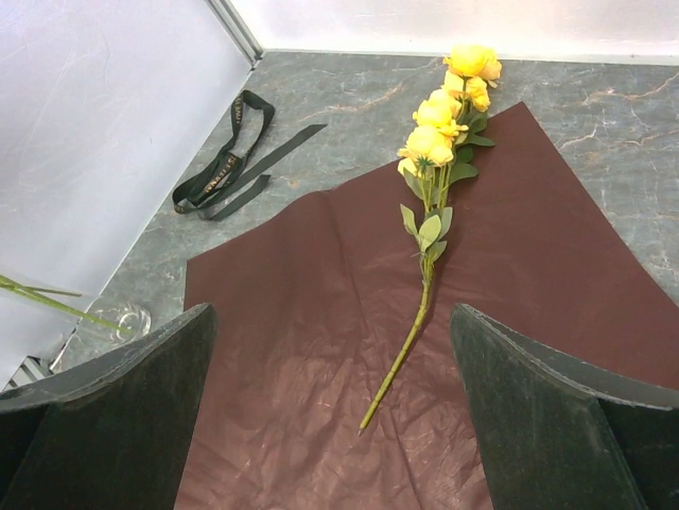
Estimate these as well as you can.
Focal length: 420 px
The yellow bloom at (468, 58) has a depth from the camera of 49.1 cm.
Going straight from the stem at (428, 268) to the black ribbon at (223, 177) covers 40.3 cm.
The true width of the yellow bloom at (468, 58) is 4.2 cm.
The nearer to the camera, of the black ribbon and the stem at (428, 268), is the stem.
